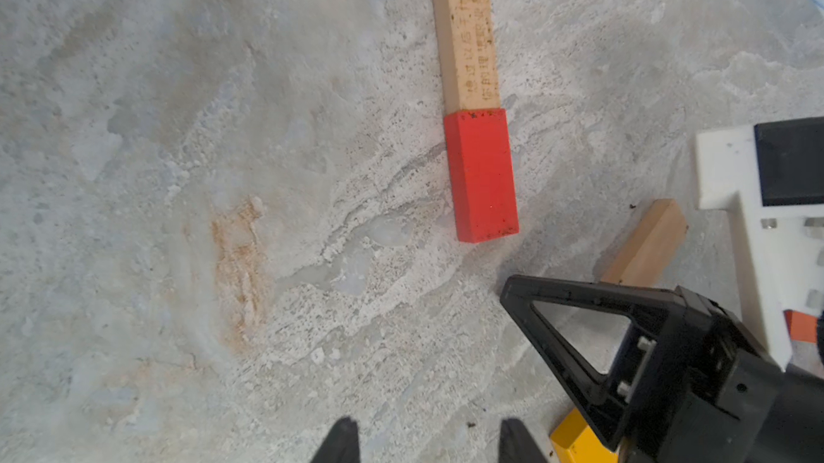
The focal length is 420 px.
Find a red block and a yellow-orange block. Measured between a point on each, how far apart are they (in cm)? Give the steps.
Red block: at (475, 131), depth ≈ 20.2 cm
Yellow-orange block: at (589, 462), depth ≈ 23.4 cm
Gap across the image ≈ 17.9 cm
Depth gap = 23.4 − 20.2 = 3.2 cm
Total distance = √(gap across the image² + depth gap²) = √(17.9² + 3.2²) = 18.2 cm
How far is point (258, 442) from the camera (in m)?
0.170
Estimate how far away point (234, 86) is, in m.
0.168
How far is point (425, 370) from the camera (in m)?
0.204
